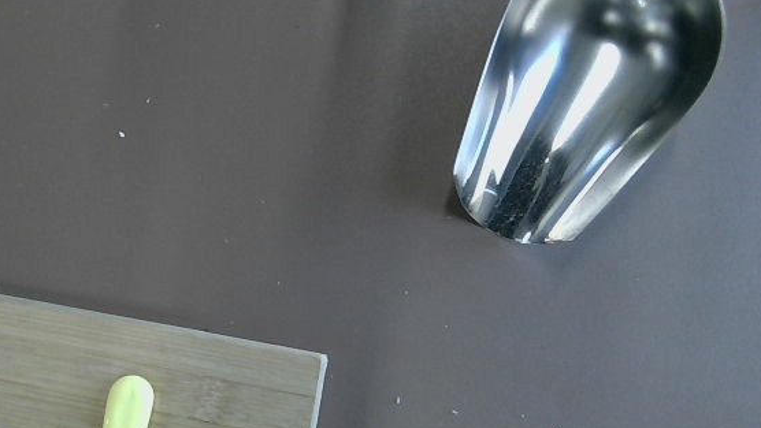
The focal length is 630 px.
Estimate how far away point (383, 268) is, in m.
0.329
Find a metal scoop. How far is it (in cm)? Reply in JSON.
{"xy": [607, 48], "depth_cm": 30.2}
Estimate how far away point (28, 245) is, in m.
0.347
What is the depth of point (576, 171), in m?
0.302
